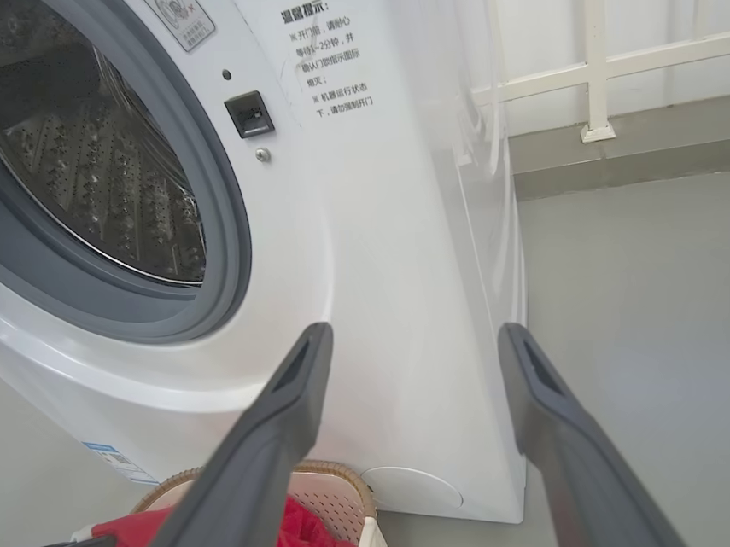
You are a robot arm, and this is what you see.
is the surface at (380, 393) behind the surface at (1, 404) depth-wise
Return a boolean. false
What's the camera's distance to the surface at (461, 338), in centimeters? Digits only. 25.9
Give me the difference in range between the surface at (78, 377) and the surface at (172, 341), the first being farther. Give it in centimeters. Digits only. 6.6
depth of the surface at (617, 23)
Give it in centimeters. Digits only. 80.1
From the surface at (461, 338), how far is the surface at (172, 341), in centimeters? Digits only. 27.9
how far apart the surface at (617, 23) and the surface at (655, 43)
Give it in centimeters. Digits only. 9.1
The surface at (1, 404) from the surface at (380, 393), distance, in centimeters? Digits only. 107.1
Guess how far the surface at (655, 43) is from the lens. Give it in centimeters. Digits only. 80.1
